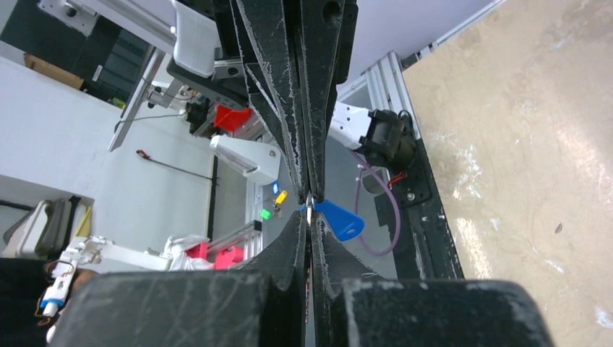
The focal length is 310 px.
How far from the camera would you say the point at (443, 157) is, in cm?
58.1 centimeters.
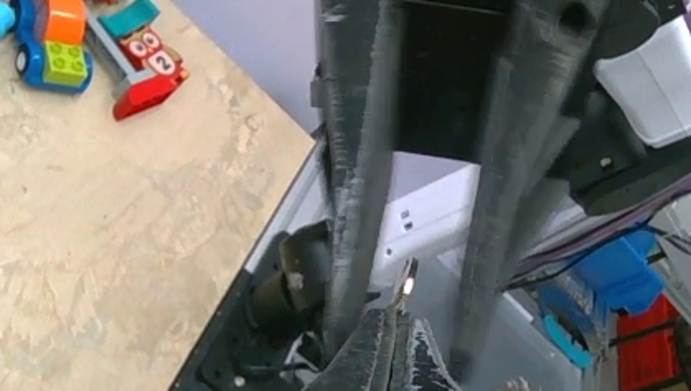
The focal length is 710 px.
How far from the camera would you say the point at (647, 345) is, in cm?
220.7 centimeters.
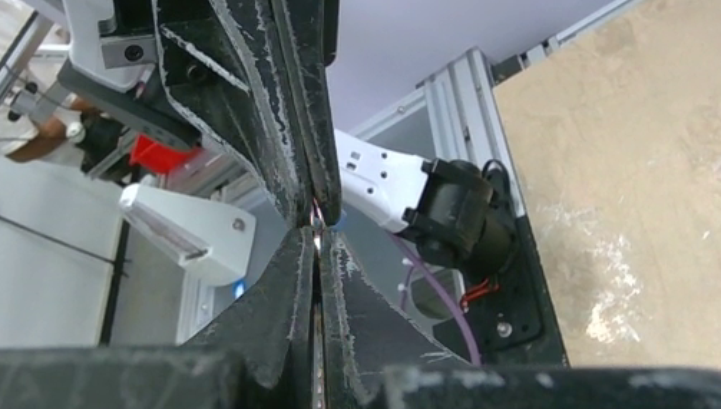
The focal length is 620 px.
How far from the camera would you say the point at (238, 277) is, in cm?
93.2 centimeters.
